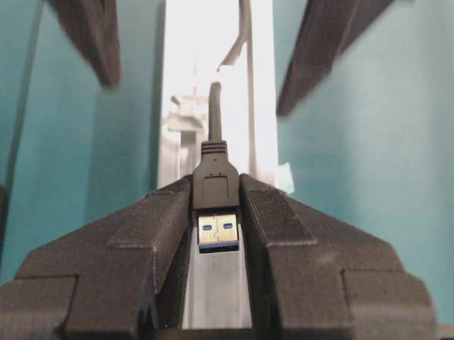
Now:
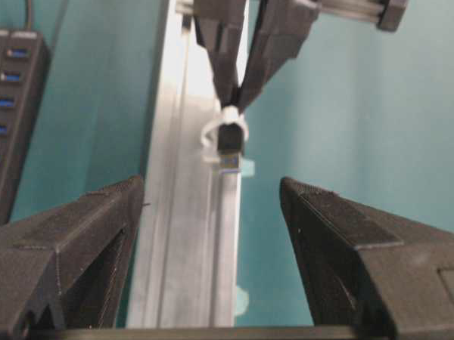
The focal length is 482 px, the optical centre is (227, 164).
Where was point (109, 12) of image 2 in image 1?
[79, 129]
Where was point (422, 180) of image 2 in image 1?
out of view
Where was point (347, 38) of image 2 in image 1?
[421, 129]
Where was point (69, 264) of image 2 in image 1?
on the gripper
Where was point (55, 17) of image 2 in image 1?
[7, 148]
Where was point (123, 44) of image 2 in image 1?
[102, 179]
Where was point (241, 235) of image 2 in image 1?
out of view
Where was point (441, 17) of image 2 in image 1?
out of view
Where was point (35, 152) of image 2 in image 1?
out of view
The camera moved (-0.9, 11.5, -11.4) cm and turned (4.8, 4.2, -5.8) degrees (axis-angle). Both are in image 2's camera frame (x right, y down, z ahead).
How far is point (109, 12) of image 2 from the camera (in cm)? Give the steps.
Match in image 1: (79, 129)
Lens distortion: small
Without the rotation = (79, 129) rotated by (-4.8, -4.2, 5.8) degrees = (42, 152)
Disparity in y = 152 - 12 = 140 px
Pixels from centre = 152 - 164 = -12 px
Depth = (focal length * move down - pixels from centre * move ahead) / disparity = (482 * 11.5 - (-12) * (-11.4)) / 140 = (5543 - 136.8) / 140 = 5406.2 / 140 = 38.6 cm
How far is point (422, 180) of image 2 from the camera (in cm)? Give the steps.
Match in image 1: out of view, so can't triangulate
Estimated depth ≈ 34.1 cm
